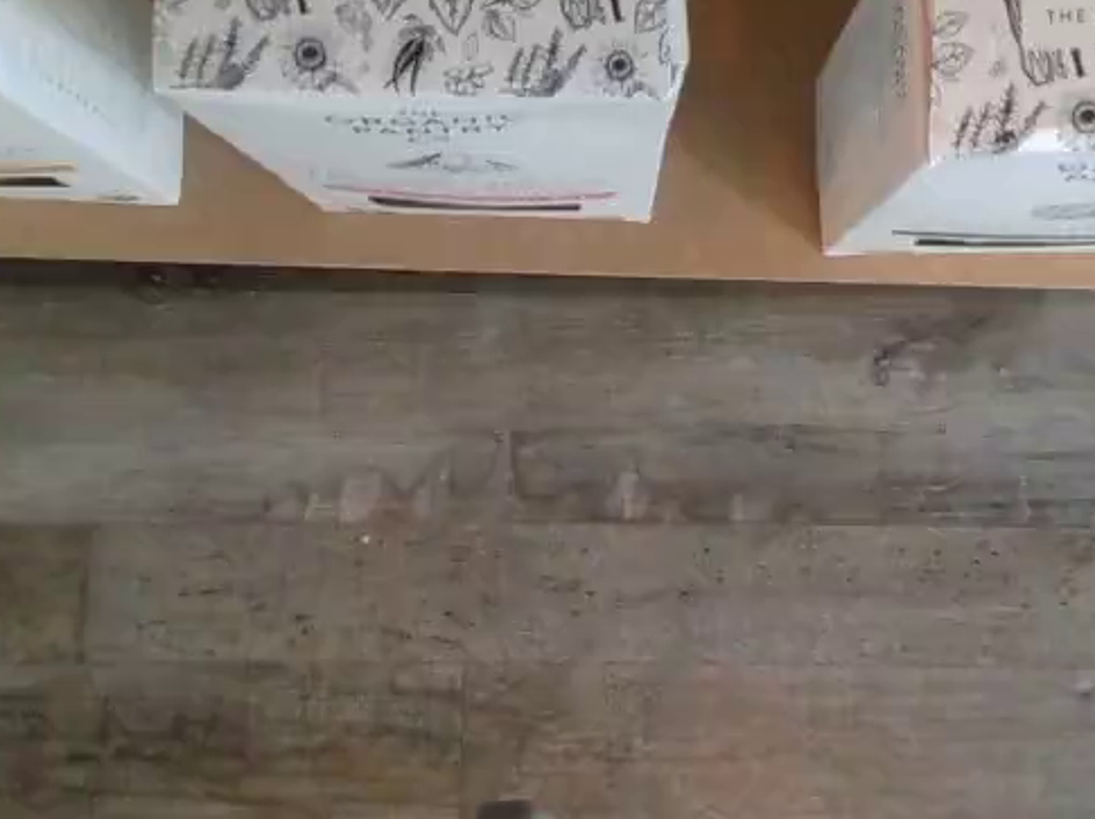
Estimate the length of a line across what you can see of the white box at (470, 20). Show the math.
Actual size ~ 12.2 cm
Endpoints: (155, 10), (686, 27)
Apparent size = sqrt((686 - 155)**2 + (27 - 10)**2) = 531 px
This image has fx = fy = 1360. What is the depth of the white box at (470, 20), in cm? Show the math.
Depth = focal length * actual size / apparent size = 1360 * 12.2 / 531 = 31.2 cm
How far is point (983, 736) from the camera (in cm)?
54.5
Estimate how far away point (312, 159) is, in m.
0.39
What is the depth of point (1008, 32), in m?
0.31
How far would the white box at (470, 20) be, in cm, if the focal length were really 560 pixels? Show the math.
Depth = focal length * actual size / apparent size = 560 * 12.2 / 531 = 12.9 cm
